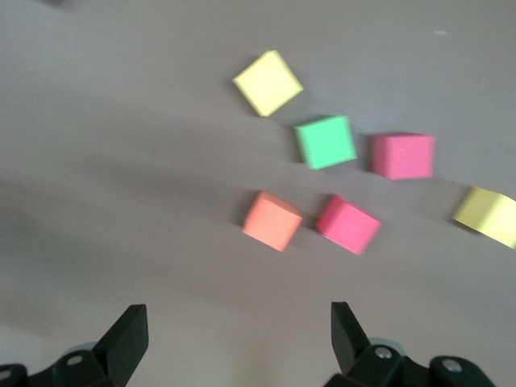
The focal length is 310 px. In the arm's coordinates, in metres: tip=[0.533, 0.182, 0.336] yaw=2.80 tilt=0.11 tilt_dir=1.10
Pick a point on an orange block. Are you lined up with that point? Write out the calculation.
Orange block: pixel (271, 221)
Going straight down, the gripper lands at: (254, 184)
Error right in the image ≈ 0.026 m
Error up in the image ≈ -0.043 m
Image right, in the arm's axes = (cos(yaw), sin(yaw)) = (cos(2.80), sin(2.80)) = (-0.942, 0.335)
Image up, in the arm's axes = (-sin(yaw), cos(yaw)) = (-0.335, -0.942)
Move = error right × image right + error up × image up = 0.026 × (-0.942, 0.335) + (-0.043) × (-0.335, -0.942) = (-0.010, 0.049) m
New position = tip + move = (0.533, 0.182) + (-0.010, 0.049) = (0.523, 0.231) m
Distance to move = √((-0.010)² + 0.049²) = 0.050 m
Lined up (within 0.02 m)? 0.050 ≥ 0.02, so no
